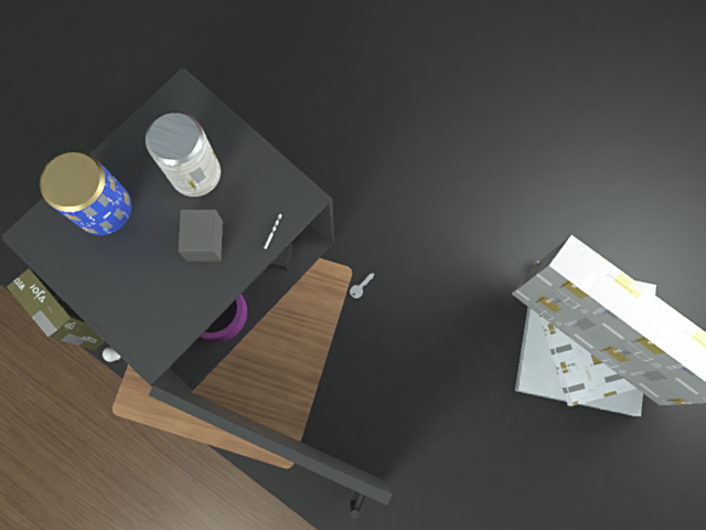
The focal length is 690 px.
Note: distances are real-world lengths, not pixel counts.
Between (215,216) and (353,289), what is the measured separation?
1.067ft

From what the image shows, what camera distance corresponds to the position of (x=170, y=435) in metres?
1.813

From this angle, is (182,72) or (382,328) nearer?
(182,72)

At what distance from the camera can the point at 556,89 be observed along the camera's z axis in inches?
46.78

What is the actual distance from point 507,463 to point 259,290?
1.533 ft

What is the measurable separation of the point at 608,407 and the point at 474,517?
0.262 meters

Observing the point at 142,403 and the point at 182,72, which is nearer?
the point at 182,72

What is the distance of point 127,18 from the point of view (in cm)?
120.9

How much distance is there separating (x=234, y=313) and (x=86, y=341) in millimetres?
222

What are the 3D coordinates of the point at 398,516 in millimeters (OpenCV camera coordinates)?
(69, 376, 1031)

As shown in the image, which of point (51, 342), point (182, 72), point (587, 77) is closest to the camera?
point (182, 72)

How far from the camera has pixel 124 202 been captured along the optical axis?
2.824 feet

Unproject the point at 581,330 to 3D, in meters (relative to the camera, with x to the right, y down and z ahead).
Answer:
(0.327, 0.094, 0.982)

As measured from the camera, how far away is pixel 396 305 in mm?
1102

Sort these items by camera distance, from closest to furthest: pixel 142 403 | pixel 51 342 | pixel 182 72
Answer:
pixel 182 72 → pixel 142 403 → pixel 51 342

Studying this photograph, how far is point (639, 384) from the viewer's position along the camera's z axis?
3.309 ft

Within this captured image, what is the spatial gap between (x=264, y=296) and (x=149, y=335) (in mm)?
265

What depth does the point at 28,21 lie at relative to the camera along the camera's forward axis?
3.956 ft

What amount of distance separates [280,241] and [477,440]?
446 mm

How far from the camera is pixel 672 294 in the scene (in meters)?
1.111

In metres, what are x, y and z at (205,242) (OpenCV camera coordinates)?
(-0.179, -0.027, 0.836)

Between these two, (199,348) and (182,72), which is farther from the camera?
(199,348)

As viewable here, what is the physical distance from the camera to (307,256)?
1111 mm
